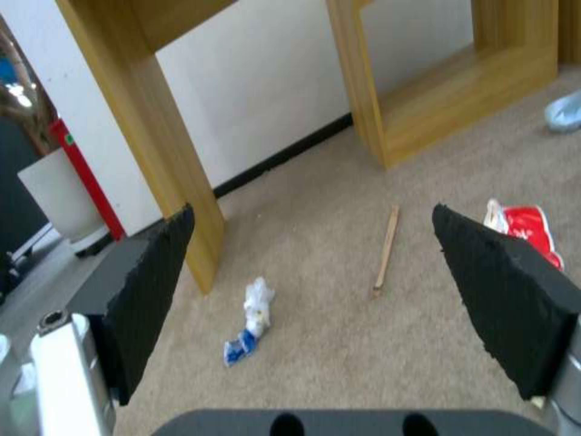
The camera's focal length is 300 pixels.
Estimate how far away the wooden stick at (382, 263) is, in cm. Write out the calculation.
Actual size ≈ 24.8 cm
Edges: (375, 297), (396, 205)
Size in the image = √((396 − 375)² + (297 − 205)²) = 94 px
Depth = focal length × actual size / size in the image = 300 × 24.8 / 94 = 79.1 cm
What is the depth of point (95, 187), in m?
1.630
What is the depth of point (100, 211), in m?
1.674
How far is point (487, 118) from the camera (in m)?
0.958
